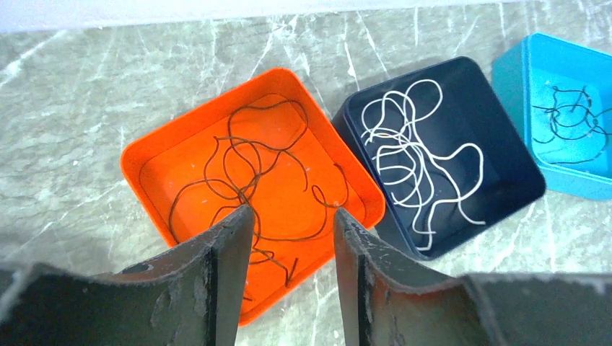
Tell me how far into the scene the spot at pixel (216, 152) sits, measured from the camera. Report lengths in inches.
13.1 in, roughly.

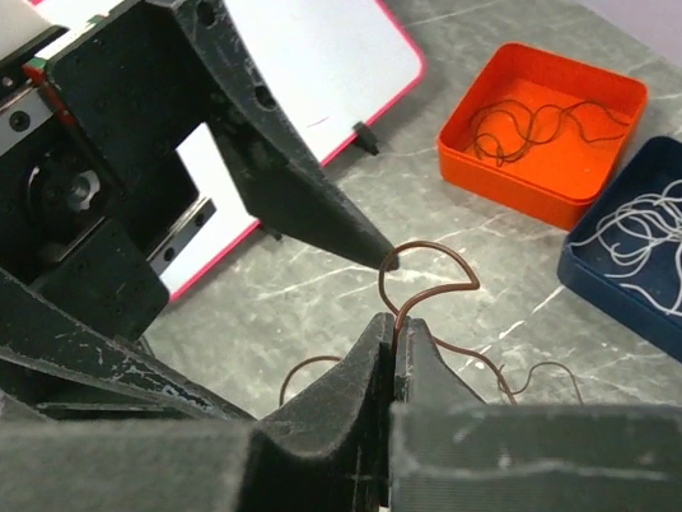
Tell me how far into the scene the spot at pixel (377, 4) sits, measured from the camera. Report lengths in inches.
25.5 in, roughly.

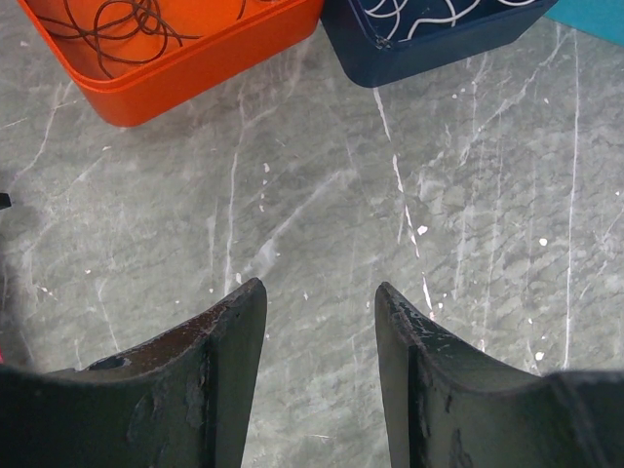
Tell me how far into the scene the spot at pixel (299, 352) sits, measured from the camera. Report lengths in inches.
11.6 in, roughly.

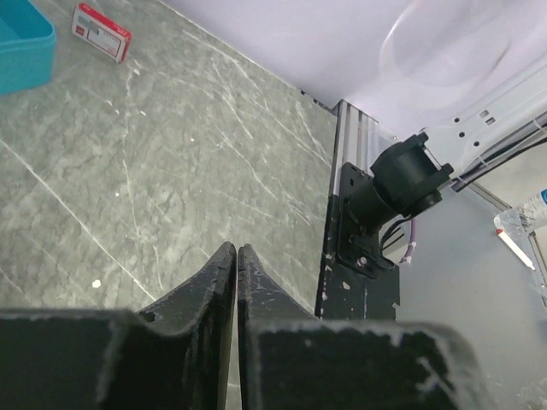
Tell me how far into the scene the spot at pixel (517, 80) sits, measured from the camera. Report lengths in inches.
15.8 in, roughly.

